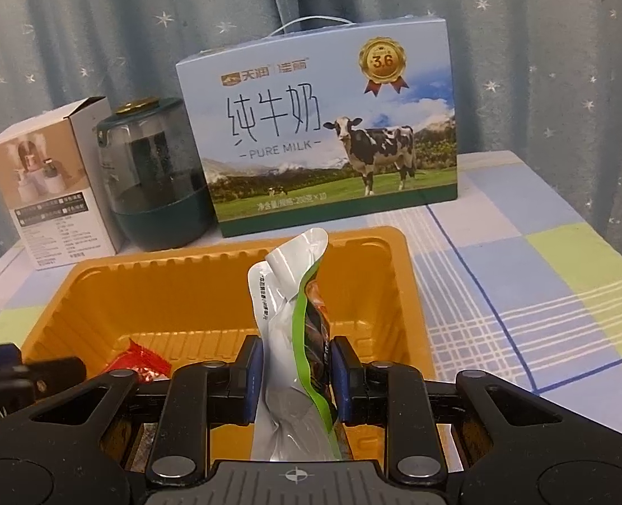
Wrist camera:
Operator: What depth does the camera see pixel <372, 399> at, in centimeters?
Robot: about 9.5 cm
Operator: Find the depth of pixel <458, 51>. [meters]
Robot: about 0.546 m
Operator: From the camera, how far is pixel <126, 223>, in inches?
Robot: about 17.5 in
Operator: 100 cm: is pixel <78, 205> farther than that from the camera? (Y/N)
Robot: N
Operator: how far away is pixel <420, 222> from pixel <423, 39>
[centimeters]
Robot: about 19.0 cm
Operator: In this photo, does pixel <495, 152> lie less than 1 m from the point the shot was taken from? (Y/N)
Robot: Y
